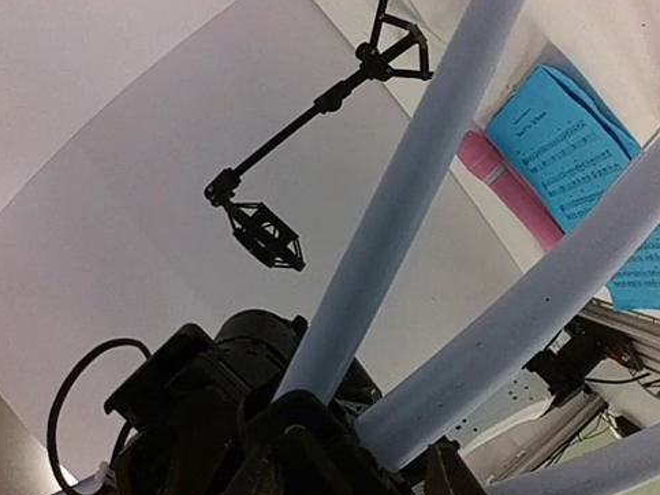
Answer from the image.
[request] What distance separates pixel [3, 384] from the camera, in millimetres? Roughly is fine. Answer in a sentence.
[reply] I'd say 775 millimeters.
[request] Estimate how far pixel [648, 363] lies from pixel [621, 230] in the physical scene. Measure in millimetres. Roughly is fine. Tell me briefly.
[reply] approx 603 millimeters
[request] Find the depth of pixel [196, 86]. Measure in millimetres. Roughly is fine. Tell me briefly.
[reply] Looks like 752 millimeters.
